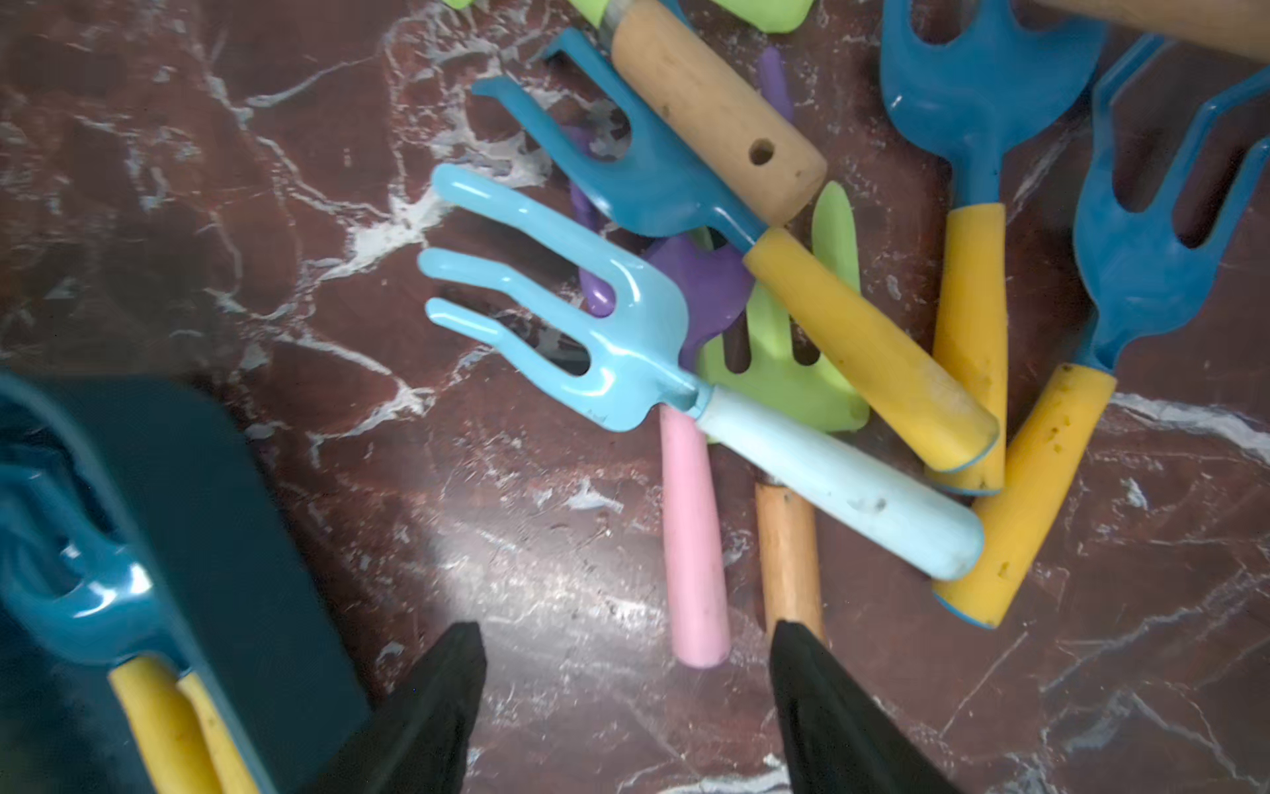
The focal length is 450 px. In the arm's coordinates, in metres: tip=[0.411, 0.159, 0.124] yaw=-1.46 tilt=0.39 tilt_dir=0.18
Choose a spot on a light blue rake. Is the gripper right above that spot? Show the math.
Light blue rake: at (633, 352)
Where the gripper would land: (632, 491)
Offset right in the picture ~ 0.000 m
Offset up in the picture ~ 0.058 m
Picture right, in the arm's axes = (cos(yaw), sin(yaw)) = (cos(-1.46), sin(-1.46)) = (0.111, -0.994)
Picture up, in the arm's axes = (-sin(yaw), cos(yaw)) = (0.994, 0.111)
Move = offset right * picture right + offset up * picture up = 0.000 * (0.111, -0.994) + 0.058 * (0.994, 0.111) = (0.058, 0.006) m
Goal = tip + move = (0.411, 0.159) + (0.058, 0.006) = (0.469, 0.165) m
Distance to move = sqrt(0.058**2 + 0.006**2) = 0.058 m
Lined up (within 0.02 m)? 0.058 >= 0.02, so no
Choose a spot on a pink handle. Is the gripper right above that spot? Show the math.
Pink handle: at (689, 537)
Where the gripper would land: (632, 491)
Offset right in the picture ~ 0.024 m
Offset up in the picture ~ -0.011 m
Picture right, in the arm's axes = (cos(yaw), sin(yaw)) = (cos(-1.46), sin(-1.46)) = (0.111, -0.994)
Picture up, in the arm's axes = (-sin(yaw), cos(yaw)) = (0.994, 0.111)
Move = offset right * picture right + offset up * picture up = 0.024 * (0.111, -0.994) + (-0.011) * (0.994, 0.111) = (-0.008, -0.025) m
Goal = tip + move = (0.411, 0.159) + (-0.008, -0.025) = (0.403, 0.134) m
Distance to move = sqrt((-0.008)**2 + (-0.025)**2) = 0.026 m
Lined up (within 0.02 m)? 0.026 >= 0.02, so no
